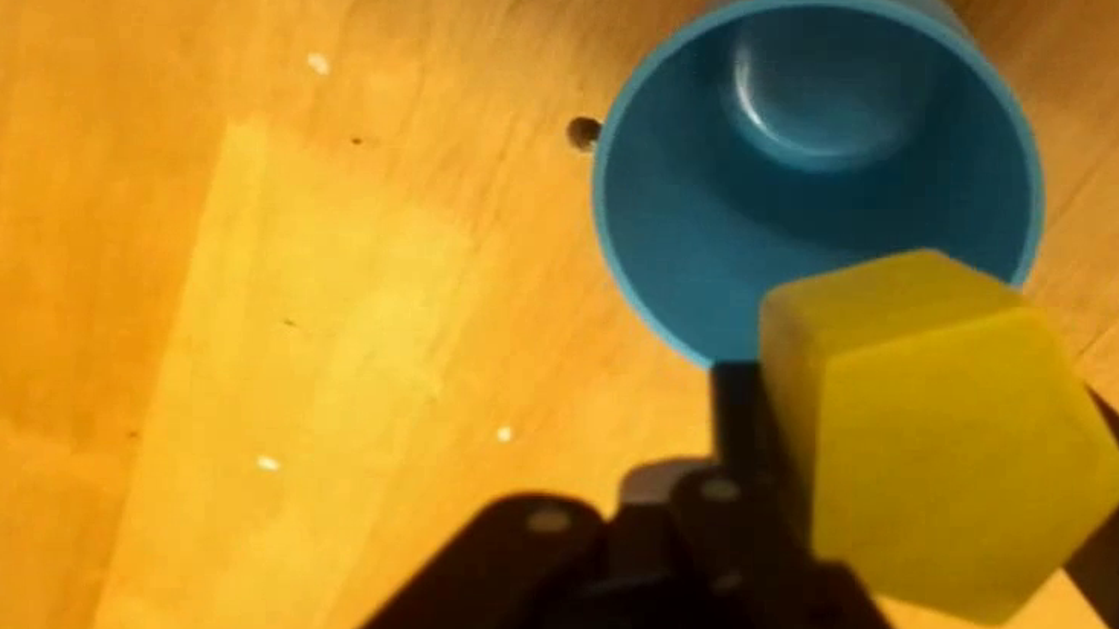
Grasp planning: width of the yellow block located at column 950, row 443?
around 3.5 cm
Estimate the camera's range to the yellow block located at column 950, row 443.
around 13.0 cm
